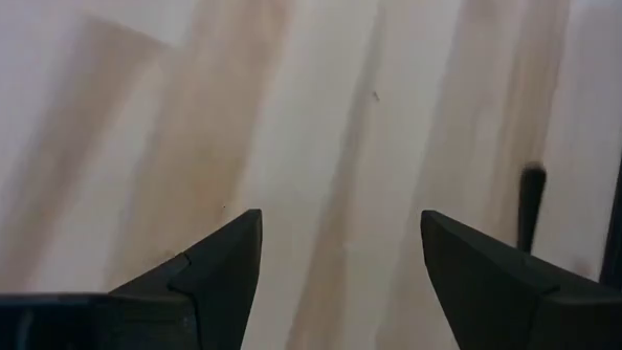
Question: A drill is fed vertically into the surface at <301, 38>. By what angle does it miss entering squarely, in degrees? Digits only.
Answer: 0

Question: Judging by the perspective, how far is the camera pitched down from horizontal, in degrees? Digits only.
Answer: 75

